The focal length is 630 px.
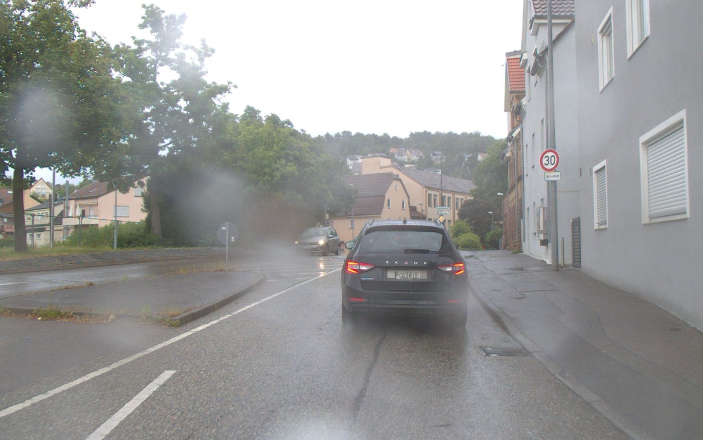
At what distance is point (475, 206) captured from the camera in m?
74.7

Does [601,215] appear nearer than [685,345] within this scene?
No

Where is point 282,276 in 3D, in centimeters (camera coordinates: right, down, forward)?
(-178, 139, 1623)

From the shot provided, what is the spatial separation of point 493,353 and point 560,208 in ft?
44.8

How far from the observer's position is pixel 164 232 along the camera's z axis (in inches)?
1153

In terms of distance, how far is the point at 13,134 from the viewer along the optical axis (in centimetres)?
1954

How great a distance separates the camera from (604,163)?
525 inches

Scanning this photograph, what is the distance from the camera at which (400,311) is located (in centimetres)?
779

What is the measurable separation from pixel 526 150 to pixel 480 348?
73.2 feet

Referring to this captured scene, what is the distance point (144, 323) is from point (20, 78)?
12971 mm

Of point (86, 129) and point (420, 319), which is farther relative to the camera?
point (86, 129)

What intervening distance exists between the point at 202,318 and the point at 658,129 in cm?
732

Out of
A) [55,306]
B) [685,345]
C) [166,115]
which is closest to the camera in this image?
[685,345]

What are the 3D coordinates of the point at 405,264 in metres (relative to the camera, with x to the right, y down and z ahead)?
(0.67, 0.52, 7.75)

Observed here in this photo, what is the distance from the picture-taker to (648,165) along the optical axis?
1023cm

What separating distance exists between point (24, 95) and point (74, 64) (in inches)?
60.3

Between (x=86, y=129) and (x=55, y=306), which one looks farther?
(x=86, y=129)

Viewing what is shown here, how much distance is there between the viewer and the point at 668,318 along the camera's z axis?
27.7ft

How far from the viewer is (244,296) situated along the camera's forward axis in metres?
11.8

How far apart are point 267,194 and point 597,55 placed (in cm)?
2321

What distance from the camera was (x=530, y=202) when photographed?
88.4ft

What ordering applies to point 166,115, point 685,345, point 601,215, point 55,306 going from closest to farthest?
1. point 685,345
2. point 55,306
3. point 601,215
4. point 166,115

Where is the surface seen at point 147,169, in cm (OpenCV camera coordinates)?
(-898, -210, 2756)
